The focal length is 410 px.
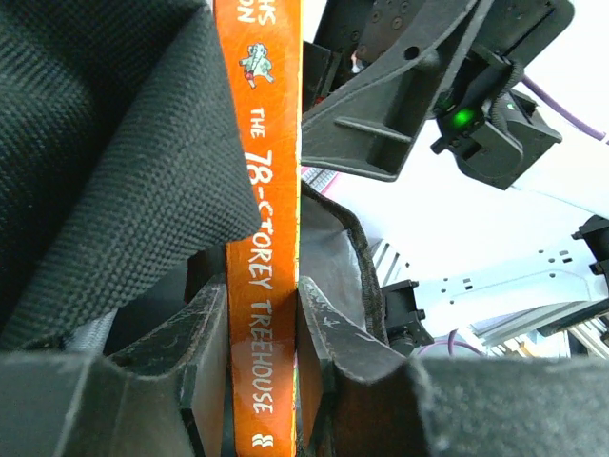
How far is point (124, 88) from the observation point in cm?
9.7

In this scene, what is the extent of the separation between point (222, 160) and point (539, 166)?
1.075 feet

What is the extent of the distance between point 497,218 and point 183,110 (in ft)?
2.613

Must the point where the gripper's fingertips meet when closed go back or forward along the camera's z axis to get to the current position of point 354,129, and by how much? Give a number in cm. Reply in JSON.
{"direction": "forward", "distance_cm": 5.7}

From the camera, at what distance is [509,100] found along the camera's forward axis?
0.338 m

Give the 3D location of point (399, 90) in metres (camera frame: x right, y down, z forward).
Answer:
(0.048, -0.070, 0.214)

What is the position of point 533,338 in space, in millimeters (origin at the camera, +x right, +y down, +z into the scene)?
(514, 249, 960)

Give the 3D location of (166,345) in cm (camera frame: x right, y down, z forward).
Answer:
(-2.9, 2.4, 8.2)

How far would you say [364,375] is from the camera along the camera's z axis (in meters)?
0.063

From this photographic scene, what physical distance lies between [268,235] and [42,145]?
2.43 inches

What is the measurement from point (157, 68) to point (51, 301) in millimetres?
54

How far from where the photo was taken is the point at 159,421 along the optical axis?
0.175 ft

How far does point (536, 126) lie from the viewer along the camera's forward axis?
1.063 feet

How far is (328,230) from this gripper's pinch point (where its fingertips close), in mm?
132

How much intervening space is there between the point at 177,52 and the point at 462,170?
30.2cm

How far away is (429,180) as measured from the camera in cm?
79.7

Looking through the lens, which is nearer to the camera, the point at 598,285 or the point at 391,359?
the point at 391,359

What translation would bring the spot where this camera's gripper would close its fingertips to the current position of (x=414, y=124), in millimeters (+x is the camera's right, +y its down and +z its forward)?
(71, -75, 70)

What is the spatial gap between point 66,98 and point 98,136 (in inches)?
0.43

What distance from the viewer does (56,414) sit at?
33 mm

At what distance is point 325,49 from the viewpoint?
271 millimetres

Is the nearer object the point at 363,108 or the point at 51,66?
the point at 51,66

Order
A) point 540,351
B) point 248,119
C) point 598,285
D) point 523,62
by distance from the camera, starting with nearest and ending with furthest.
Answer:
point 248,119, point 523,62, point 598,285, point 540,351

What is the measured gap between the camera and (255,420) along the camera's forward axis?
5.51 inches

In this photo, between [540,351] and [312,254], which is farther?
[540,351]

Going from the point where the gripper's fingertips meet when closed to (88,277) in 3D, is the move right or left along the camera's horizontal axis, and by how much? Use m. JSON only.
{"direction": "left", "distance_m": 0.026}

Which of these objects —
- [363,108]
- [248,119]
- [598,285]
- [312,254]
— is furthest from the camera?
[598,285]
